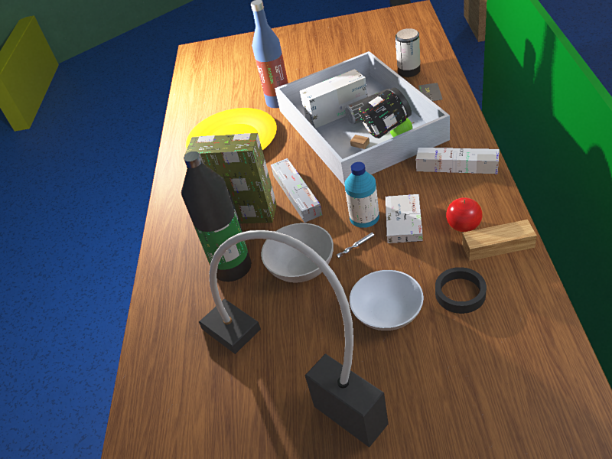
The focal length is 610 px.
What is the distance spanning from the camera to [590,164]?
1.460m

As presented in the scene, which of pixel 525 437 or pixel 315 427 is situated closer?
pixel 525 437

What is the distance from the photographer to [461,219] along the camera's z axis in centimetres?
127.5

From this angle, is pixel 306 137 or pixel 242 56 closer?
pixel 306 137

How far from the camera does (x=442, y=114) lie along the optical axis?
1.509 m

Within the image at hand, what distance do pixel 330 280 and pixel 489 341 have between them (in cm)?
39.4

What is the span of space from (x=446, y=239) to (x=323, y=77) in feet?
2.218

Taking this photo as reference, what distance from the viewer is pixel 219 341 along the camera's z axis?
47.72 inches

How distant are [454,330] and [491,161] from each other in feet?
1.493

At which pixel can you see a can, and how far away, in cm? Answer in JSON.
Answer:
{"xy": [408, 53], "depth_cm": 171.9}

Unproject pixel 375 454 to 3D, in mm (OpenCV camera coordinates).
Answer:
(115, 369, 1005)

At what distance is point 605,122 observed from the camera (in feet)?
4.407

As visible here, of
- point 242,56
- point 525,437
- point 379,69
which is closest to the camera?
point 525,437

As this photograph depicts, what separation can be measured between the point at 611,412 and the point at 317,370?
480 millimetres

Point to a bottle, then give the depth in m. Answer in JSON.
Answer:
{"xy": [268, 56], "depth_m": 1.660}

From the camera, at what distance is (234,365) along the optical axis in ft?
3.849

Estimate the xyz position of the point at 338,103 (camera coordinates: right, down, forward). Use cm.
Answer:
(8.7, -33.8, 165.1)

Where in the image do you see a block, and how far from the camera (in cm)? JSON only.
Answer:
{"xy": [499, 239], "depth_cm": 124.0}

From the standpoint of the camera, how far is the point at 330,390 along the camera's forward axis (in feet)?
3.218

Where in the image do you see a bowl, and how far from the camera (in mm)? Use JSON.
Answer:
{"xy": [386, 300], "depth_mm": 1219}

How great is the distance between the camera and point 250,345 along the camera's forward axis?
120.0cm
